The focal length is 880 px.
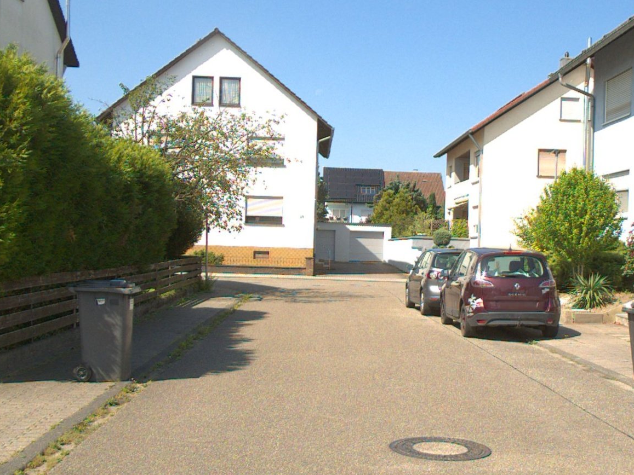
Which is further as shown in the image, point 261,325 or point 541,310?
point 261,325

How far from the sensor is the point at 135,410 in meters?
8.29

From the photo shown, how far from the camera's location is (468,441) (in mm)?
7125

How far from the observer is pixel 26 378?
982 cm

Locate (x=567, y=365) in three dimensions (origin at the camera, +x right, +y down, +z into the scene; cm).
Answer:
(354, 174, 1236)

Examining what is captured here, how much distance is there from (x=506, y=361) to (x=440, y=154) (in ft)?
146

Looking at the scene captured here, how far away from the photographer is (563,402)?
361 inches

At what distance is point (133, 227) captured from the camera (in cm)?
1588

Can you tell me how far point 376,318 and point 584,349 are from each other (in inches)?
230

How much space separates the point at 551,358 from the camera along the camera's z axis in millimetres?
13152

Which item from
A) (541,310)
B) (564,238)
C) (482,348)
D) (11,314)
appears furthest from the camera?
(564,238)

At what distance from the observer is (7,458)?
6457 millimetres

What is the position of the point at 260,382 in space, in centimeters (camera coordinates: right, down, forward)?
(-64, 155, 992)

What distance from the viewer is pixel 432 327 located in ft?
57.3

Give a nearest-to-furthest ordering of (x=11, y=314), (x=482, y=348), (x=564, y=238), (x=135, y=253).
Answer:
(x=11, y=314)
(x=482, y=348)
(x=135, y=253)
(x=564, y=238)

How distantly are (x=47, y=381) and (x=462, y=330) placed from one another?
30.5ft

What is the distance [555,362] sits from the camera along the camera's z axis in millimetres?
12686

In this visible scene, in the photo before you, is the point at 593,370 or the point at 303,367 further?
the point at 593,370

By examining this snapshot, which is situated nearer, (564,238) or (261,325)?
(261,325)

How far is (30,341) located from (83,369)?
7.22ft

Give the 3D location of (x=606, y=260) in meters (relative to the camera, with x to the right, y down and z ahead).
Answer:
(7.23, 0.55, 21.78)

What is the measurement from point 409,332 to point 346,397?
739cm

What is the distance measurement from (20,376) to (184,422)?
3073 millimetres
